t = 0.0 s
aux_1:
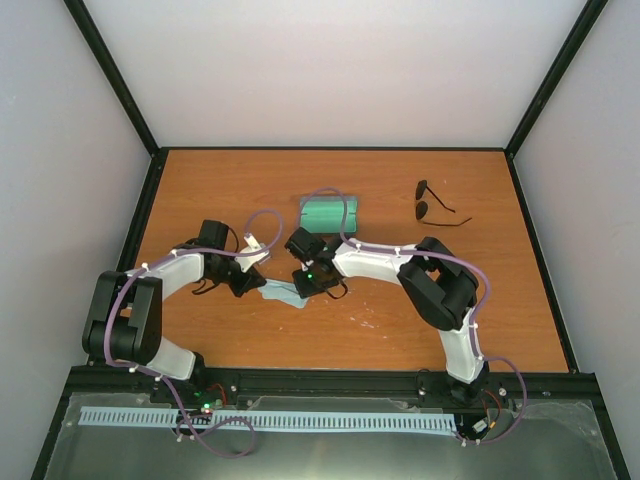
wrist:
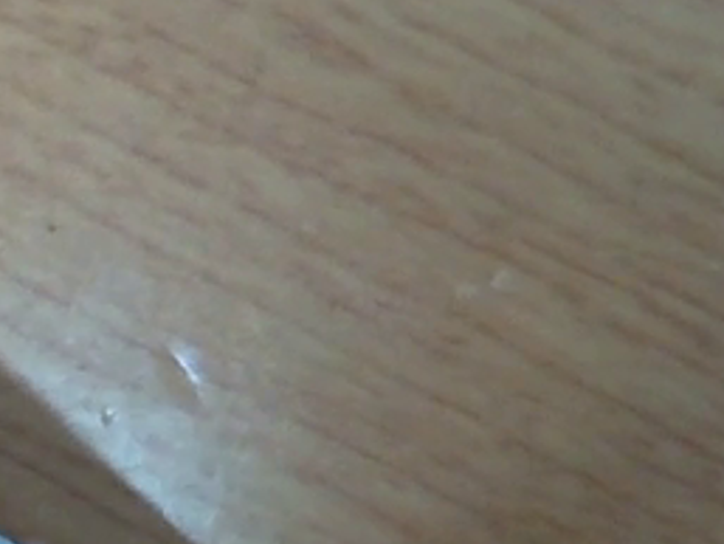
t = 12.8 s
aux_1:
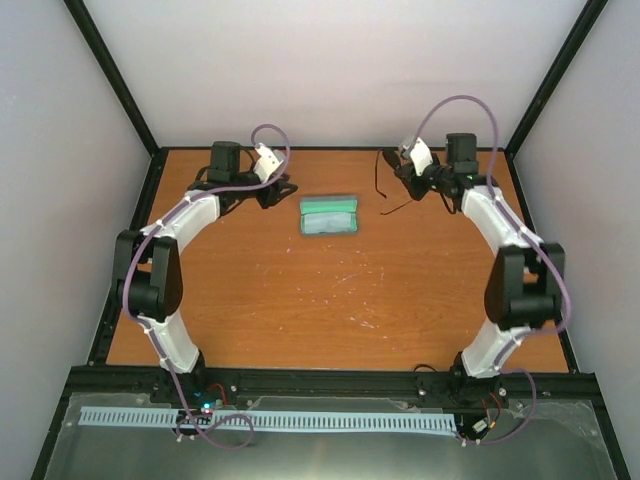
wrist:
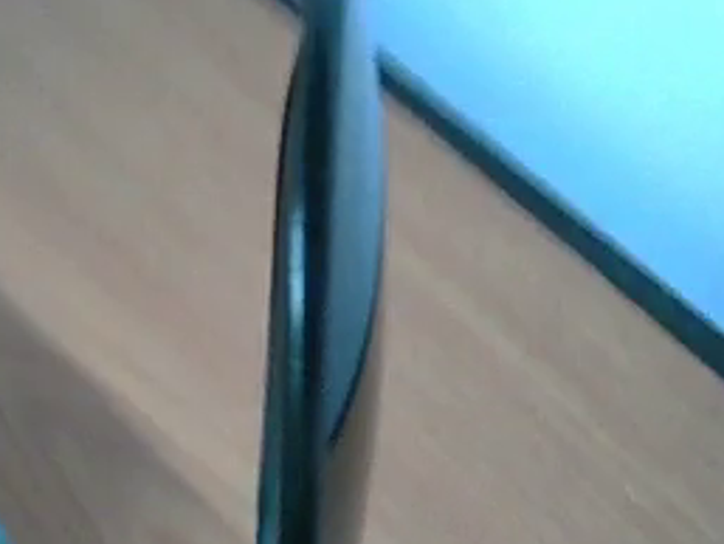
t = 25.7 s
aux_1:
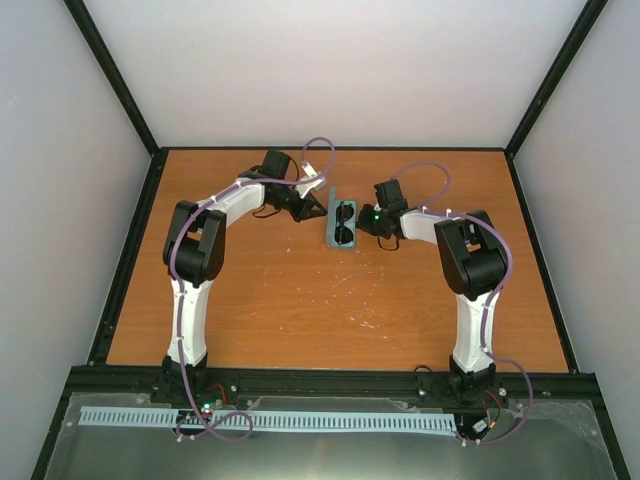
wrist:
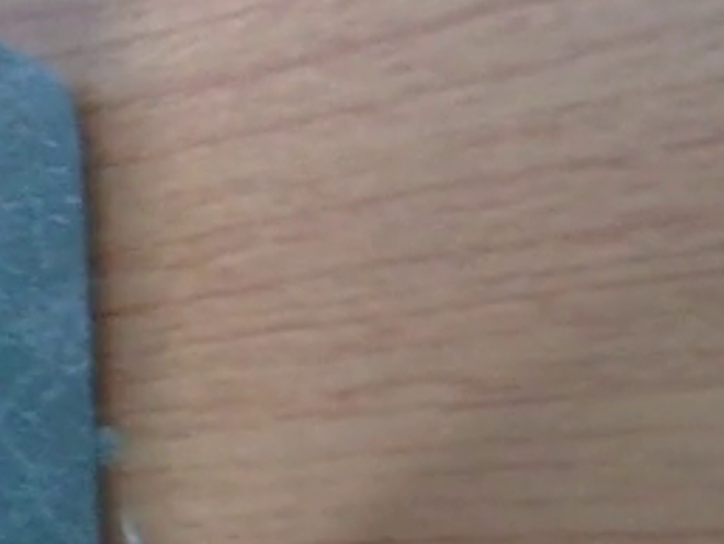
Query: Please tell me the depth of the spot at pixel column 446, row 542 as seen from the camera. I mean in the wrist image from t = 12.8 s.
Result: It's about 33.4 centimeters away.
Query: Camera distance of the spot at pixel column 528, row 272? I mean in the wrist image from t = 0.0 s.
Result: The depth is 8.6 centimeters.
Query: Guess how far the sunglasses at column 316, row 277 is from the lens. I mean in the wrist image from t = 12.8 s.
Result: Its depth is about 7.8 centimeters.
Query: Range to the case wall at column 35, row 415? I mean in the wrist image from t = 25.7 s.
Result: The depth is 9.5 centimeters.
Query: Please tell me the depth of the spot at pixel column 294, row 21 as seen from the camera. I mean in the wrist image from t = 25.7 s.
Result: It's roughly 10.2 centimeters from the lens.
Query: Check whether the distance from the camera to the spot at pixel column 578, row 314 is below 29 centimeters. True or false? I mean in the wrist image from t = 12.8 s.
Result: false
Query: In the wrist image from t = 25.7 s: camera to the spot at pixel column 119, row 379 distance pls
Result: Maybe 10.5 centimeters.
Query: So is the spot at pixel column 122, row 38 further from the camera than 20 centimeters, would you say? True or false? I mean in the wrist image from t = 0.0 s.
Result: false
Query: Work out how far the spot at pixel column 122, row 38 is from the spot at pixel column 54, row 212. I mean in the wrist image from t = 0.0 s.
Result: My estimate is 1.5 centimeters.
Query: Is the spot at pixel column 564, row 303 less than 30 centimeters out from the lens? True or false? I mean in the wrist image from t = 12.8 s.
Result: false
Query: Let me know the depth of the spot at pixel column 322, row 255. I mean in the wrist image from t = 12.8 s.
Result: I'd say 7.8 centimeters.
